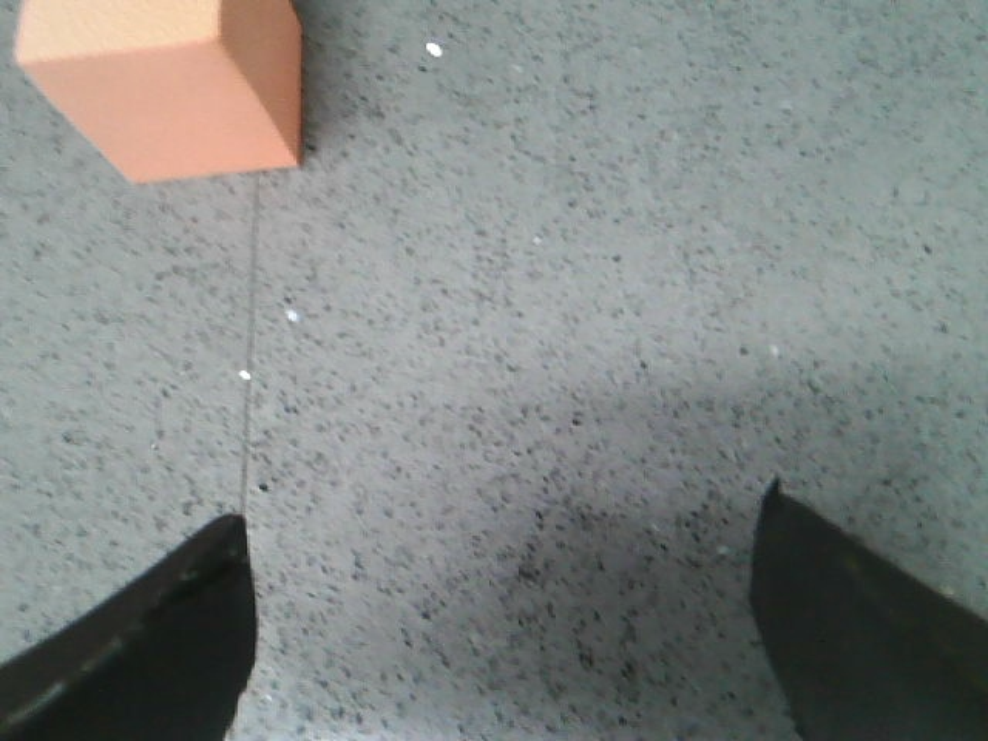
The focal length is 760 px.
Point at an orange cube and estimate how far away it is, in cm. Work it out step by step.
Location: (182, 88)
Opposite edges: (42, 91), (300, 91)
Size in pixels = 300 - 42 = 258 px
Physical size ~ 8.0 cm
Depth = focal length * physical size / size in pixels = 760 * 8.0 / 258 = 23.6 cm
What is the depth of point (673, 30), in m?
0.275
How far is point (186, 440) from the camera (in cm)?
23.6
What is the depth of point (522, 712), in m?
0.204
